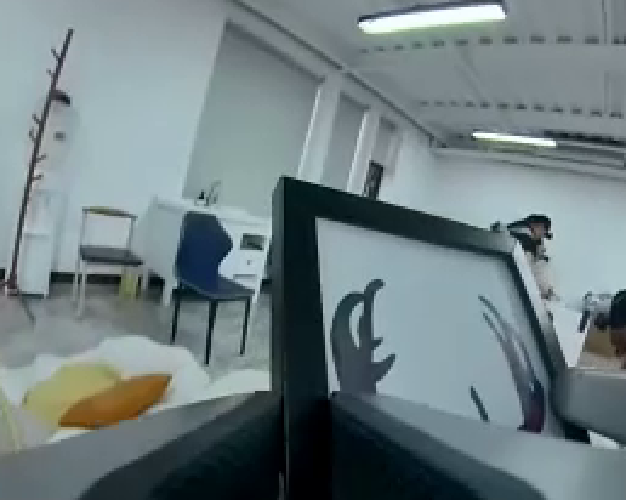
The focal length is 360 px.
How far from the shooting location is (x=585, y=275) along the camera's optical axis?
4.320 meters

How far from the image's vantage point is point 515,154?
459.6 cm

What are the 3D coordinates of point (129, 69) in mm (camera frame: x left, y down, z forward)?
(1410, -1365, 2397)

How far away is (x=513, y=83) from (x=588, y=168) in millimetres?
1742

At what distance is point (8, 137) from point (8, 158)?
15.0 cm

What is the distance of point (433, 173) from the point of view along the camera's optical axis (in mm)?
5268

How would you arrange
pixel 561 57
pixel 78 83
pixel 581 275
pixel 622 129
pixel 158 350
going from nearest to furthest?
1. pixel 158 350
2. pixel 78 83
3. pixel 561 57
4. pixel 622 129
5. pixel 581 275

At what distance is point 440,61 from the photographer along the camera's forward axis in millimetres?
3406

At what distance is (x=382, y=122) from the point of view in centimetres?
471.3

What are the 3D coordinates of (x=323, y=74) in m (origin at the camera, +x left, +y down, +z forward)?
(-0.134, -2.014, 3.875)

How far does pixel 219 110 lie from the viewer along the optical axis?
123.47 inches

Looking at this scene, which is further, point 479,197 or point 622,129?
point 479,197

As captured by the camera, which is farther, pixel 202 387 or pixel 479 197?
pixel 479 197

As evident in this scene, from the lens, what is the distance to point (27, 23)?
1789 mm

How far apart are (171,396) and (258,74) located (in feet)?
10.287

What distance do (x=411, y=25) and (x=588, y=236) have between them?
12.534 feet

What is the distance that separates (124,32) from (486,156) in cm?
468.1

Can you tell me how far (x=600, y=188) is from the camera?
412.1 cm

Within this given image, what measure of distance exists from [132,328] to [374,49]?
3.614 metres

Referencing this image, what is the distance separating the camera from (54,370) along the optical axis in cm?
129.6

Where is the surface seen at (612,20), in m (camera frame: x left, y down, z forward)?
(-2.229, -1.613, 1.923)

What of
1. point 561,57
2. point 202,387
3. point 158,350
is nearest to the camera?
point 202,387

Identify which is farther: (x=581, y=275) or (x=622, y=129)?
(x=581, y=275)
